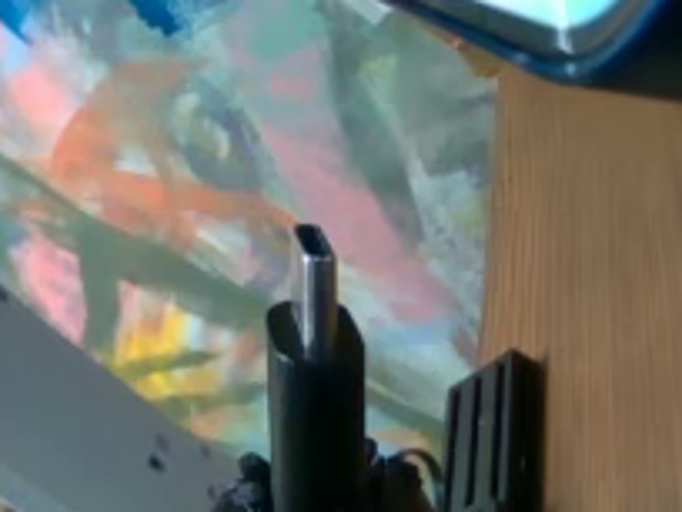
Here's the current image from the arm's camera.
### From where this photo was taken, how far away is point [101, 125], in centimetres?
About 111.1 centimetres

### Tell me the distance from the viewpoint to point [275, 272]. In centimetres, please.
About 122.3 centimetres

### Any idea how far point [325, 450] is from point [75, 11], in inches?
About 39.1 inches

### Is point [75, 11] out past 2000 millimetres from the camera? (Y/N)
N

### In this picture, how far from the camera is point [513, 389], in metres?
About 0.644 metres

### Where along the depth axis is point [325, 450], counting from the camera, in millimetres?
About 85 millimetres

